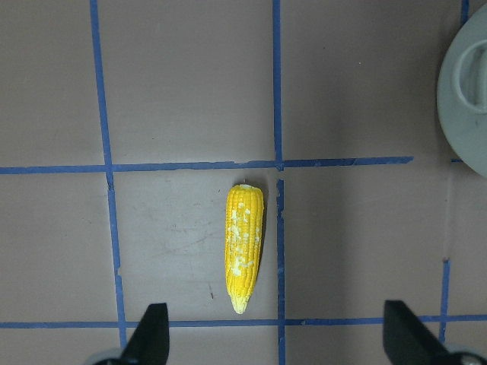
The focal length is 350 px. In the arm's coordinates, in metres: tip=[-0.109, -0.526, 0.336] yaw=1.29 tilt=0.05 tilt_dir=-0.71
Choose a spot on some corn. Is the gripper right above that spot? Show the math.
Corn: pixel (246, 199)
Where the gripper would land: (260, 192)
Offset right in the picture ≈ -0.018 m
Offset up in the picture ≈ -0.007 m
Picture right, in the arm's axes = (cos(yaw), sin(yaw)) = (cos(1.29), sin(1.29)) = (0.277, 0.961)
Picture up, in the arm's axes = (-sin(yaw), cos(yaw)) = (-0.961, 0.277)
Move = offset right * picture right + offset up * picture up = -0.018 * (0.277, 0.961) + (-0.007) * (-0.961, 0.277) = (0.002, -0.019) m
Target = tip + move = (-0.109, -0.526) + (0.002, -0.019) = (-0.107, -0.545) m
Length of the move = sqrt(0.002^2 + (-0.019)^2) = 0.019 m
Lined up (within 0.02 m)? 0.019 < 0.02, so yes
